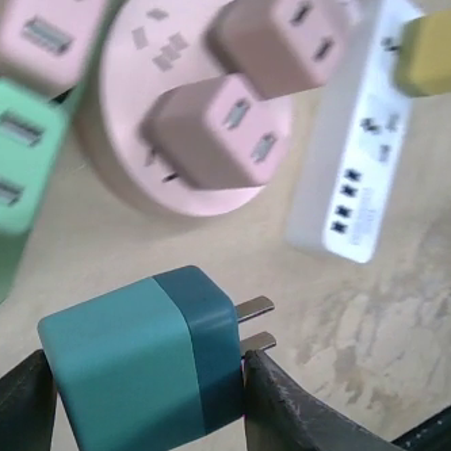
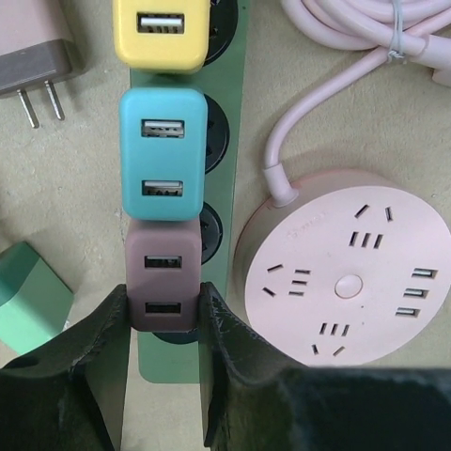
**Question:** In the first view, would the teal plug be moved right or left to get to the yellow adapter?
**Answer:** Right.

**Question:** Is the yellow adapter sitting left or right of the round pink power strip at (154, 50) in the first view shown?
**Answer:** Right.

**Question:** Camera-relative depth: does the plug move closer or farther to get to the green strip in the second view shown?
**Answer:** Farther.

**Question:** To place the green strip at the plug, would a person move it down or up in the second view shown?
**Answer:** Up.

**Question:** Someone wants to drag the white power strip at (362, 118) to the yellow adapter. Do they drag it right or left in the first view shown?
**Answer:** Right.

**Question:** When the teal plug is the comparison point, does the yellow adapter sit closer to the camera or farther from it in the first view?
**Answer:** Farther.

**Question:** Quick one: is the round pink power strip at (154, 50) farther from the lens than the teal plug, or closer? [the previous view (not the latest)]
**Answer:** Farther.

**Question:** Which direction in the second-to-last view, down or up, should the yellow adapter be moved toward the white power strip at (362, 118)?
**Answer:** Down.

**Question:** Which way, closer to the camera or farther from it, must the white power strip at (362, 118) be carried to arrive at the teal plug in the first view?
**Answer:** Closer.

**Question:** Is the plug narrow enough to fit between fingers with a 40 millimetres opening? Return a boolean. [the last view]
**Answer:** True

